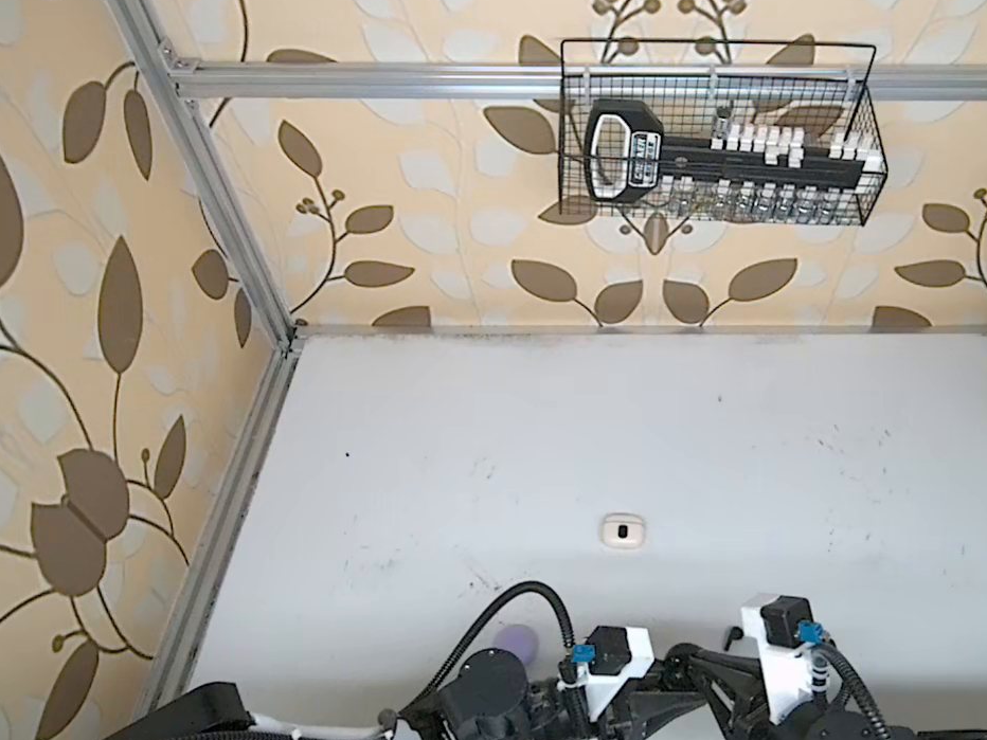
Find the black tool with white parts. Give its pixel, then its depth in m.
(628, 159), 0.857 m
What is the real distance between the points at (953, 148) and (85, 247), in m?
1.037
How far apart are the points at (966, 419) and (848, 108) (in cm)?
47.6
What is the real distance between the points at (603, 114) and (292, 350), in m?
0.687
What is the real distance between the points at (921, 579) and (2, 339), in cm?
101.1
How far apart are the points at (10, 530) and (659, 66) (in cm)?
83.6
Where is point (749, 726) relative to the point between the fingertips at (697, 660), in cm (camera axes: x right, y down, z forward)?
2.6, 1.5, -10.8
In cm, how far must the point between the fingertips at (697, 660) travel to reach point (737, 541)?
31.4
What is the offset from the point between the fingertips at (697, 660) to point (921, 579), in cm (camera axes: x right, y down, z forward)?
31.0, -1.2, 27.4
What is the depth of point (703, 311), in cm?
123.8
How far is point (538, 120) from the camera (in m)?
0.985
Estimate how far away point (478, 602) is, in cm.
71.8
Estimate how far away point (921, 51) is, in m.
0.919
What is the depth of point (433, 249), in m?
1.149
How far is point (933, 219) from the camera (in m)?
1.111
